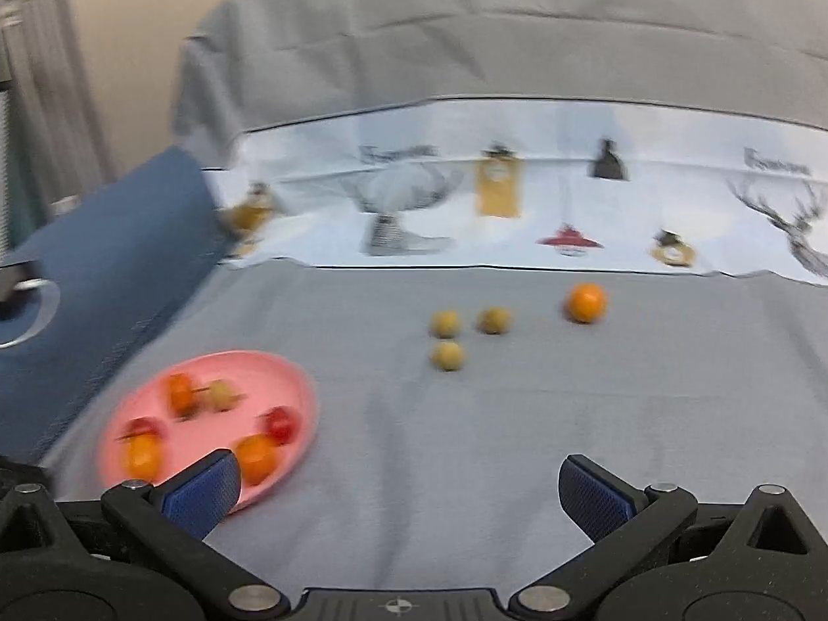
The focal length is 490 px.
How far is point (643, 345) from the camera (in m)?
0.433
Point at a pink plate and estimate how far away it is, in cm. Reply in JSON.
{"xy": [301, 387], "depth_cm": 41.7}
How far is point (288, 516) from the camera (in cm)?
33.5
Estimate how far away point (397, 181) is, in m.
0.697
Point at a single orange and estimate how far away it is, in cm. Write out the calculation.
Location: (585, 303)
Opposite edges: (585, 283), (585, 324)
Apparent span = 324 - 283 = 41 px
Physical span ≈ 4.1 cm
Distance = focal length × physical span / apparent span = 490 × 4.1 / 41 = 49.0 cm
